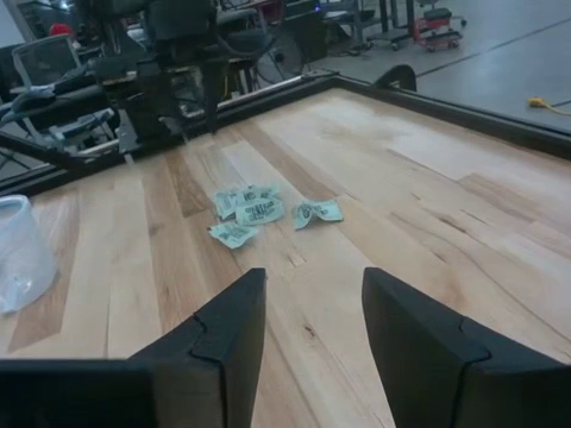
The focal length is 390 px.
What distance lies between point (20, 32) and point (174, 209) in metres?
3.985

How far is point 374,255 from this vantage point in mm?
330

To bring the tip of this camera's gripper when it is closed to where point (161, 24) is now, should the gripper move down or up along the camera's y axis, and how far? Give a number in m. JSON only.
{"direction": "up", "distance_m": 0.204}

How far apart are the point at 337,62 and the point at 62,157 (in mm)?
4352

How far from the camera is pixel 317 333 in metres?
0.276

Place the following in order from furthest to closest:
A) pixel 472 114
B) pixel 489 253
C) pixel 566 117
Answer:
pixel 566 117 > pixel 472 114 > pixel 489 253

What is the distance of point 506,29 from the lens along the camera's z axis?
12.708 feet

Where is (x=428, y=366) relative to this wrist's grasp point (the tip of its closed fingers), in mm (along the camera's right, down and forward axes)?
(17, 8, -40)

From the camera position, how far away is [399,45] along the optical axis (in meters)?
4.457

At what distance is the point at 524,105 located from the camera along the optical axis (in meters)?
2.552

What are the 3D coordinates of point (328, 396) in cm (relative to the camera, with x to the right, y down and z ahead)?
(2.7, 11.2, 23.6)

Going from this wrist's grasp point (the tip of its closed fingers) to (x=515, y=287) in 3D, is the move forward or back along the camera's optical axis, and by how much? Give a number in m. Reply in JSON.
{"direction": "forward", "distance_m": 0.162}

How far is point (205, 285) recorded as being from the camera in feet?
1.127

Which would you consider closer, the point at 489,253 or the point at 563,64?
the point at 489,253

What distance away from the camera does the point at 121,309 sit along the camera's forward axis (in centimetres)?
34.1

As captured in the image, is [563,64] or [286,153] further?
[563,64]

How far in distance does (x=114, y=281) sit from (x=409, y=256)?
0.282 m

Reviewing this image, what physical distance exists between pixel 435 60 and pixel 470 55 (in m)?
0.303

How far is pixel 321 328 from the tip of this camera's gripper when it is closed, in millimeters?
182

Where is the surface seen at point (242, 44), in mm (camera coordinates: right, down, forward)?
(-48, -188, 427)

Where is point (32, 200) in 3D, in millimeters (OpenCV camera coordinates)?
(-425, -23, 635)

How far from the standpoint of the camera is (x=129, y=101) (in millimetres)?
641

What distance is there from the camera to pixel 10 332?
1.143 feet

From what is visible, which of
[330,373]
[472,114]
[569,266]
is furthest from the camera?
[472,114]

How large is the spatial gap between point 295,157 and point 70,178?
0.412 metres

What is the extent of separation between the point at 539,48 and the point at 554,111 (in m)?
1.428

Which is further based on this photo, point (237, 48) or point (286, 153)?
point (286, 153)
